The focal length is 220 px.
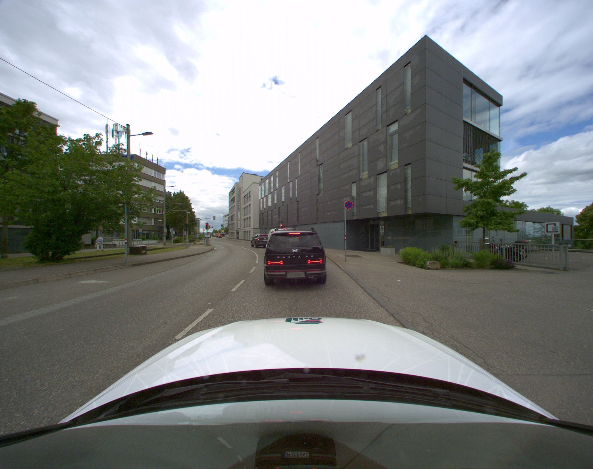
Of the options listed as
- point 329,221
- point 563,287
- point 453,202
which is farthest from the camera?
point 329,221

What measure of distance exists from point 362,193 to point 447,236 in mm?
6753

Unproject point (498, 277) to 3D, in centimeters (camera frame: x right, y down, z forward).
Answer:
(669, 147, 750)

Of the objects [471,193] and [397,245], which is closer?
[471,193]

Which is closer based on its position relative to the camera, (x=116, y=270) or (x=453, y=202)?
(x=116, y=270)

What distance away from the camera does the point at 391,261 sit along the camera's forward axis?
11481 mm

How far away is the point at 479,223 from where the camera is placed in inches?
392

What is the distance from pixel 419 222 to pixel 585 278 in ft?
32.1

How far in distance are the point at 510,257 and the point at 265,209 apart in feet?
129

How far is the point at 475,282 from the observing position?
258 inches

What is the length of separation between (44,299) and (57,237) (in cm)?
778

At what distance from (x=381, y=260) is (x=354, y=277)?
5323mm

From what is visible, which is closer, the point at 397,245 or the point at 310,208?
the point at 397,245

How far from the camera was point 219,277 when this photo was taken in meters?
8.17

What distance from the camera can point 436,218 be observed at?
15941 mm

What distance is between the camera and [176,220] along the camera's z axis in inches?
2178

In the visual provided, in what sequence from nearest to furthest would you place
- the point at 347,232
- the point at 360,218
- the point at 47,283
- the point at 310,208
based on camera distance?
the point at 47,283, the point at 360,218, the point at 347,232, the point at 310,208

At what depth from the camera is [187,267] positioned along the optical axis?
468 inches

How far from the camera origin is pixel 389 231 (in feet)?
63.5

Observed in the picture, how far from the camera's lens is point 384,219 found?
19.8 metres

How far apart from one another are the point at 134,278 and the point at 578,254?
2767 cm

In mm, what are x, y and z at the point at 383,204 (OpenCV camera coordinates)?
(6074, -2075, 16330)

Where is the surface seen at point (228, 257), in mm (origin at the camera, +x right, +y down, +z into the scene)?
(-5120, 1734, 15810)
